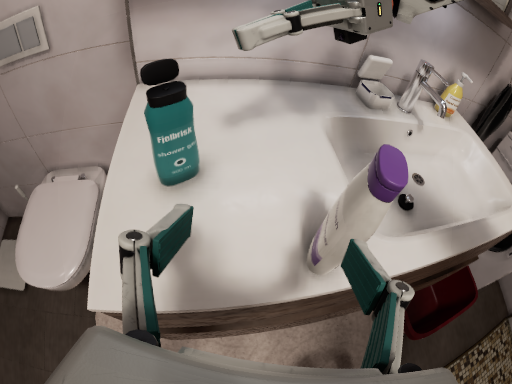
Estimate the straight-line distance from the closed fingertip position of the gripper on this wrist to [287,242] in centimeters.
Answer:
17.1

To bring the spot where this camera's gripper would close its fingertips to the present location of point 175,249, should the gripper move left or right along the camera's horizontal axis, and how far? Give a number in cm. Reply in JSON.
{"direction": "left", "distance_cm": 6.0}

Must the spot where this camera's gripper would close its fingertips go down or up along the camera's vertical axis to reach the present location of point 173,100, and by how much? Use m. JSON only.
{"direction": "up", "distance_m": 0.139}

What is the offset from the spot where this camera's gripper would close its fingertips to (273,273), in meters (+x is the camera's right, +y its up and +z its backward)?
(0.012, -0.067, -0.137)

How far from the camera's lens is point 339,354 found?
3.053 feet

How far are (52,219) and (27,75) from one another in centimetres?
52.1

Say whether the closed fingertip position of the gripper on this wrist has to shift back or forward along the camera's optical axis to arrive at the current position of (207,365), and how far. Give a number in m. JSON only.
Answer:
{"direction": "back", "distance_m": 0.126}

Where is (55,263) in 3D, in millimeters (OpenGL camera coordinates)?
(-664, -237, -624)

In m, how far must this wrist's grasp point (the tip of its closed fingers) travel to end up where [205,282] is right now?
0.157

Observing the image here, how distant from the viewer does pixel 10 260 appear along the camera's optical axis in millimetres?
905

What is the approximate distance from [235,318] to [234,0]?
607mm

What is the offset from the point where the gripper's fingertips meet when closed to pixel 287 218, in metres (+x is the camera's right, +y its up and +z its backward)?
(0.035, -0.002, -0.187)

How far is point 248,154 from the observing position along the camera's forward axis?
42.1cm

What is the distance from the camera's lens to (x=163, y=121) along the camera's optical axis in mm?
270

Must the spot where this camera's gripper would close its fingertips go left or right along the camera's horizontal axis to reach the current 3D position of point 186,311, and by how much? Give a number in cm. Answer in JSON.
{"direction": "left", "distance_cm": 9.3}

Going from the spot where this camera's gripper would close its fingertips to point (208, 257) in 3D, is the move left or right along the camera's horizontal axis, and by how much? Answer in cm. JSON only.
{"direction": "left", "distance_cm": 7.0}

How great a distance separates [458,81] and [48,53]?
127.5 cm

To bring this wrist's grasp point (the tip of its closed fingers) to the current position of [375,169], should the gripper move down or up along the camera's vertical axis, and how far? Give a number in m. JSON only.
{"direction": "up", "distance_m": 0.053}

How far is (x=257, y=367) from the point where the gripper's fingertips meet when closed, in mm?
119

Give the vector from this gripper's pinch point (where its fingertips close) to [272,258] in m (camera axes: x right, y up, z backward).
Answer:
(0.012, -0.050, -0.149)
